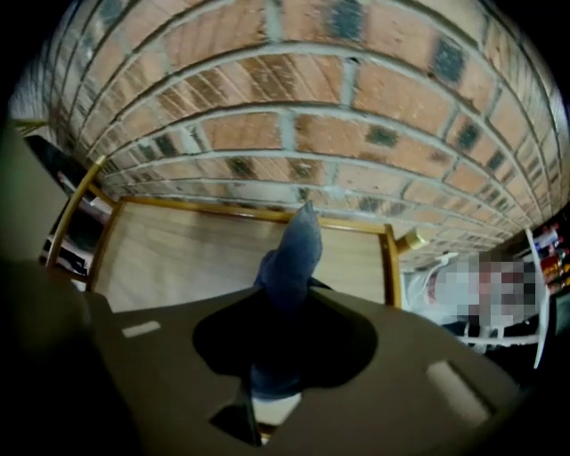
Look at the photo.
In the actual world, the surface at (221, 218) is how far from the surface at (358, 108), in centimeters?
Approx. 22.9 cm.
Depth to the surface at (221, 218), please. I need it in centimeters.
Approx. 19.9 cm.
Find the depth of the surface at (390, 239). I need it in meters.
Approx. 0.154 m.
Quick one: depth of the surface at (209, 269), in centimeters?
Approx. 16.4 cm.
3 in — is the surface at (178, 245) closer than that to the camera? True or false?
False.
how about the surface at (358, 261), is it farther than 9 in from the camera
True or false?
False.
